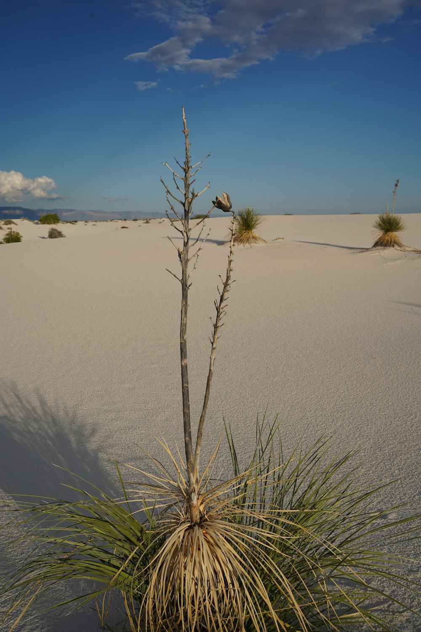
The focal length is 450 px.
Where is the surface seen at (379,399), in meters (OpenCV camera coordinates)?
(1.57, 0.77, 4.20)

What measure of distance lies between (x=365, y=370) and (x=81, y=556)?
3.53 meters

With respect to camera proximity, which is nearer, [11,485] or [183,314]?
[183,314]

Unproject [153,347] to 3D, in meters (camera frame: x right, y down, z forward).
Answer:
(-0.75, 0.41, 5.88)

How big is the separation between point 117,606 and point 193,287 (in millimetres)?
8141

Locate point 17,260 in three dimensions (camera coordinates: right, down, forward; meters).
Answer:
(-6.03, -1.73, 14.16)

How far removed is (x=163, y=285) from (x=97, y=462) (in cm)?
703

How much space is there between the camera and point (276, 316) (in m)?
7.28

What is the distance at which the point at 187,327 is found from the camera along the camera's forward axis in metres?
6.84

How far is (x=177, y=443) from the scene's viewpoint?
3.43 metres

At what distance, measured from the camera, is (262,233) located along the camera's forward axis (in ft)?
77.9

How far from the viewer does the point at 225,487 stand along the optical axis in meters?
1.67

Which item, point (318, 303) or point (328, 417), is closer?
point (328, 417)

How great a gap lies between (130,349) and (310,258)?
27.3 feet

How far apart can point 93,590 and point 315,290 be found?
7.69 meters

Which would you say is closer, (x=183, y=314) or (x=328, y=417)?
(x=183, y=314)

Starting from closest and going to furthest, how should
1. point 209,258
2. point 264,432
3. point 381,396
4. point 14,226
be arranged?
point 264,432
point 381,396
point 209,258
point 14,226

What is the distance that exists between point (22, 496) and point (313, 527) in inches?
74.8

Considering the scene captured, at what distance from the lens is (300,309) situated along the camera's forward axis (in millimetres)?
7660

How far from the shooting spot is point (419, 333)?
6.12 m

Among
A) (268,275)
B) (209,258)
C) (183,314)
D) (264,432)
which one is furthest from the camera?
(209,258)

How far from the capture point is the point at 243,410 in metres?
4.05

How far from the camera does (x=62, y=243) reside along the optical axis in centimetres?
1794
